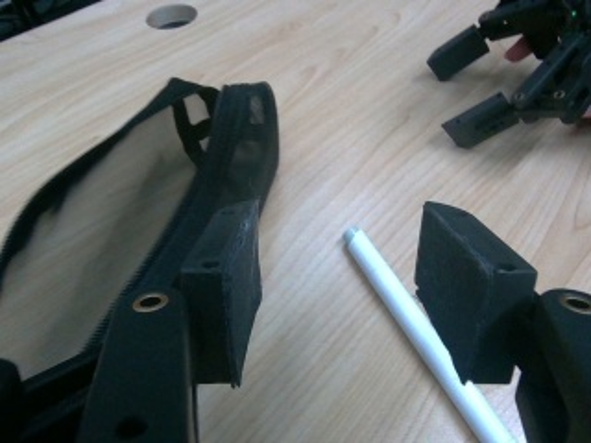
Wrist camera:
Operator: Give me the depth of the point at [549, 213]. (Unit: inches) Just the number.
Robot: 9.1
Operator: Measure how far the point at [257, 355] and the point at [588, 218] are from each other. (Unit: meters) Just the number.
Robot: 0.203
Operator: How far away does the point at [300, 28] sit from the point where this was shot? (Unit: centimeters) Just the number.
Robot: 36.7
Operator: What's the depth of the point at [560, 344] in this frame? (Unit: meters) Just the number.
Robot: 0.060
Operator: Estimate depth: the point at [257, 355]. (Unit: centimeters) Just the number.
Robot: 19.0
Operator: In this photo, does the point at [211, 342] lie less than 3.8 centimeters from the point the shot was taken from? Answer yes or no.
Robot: No.
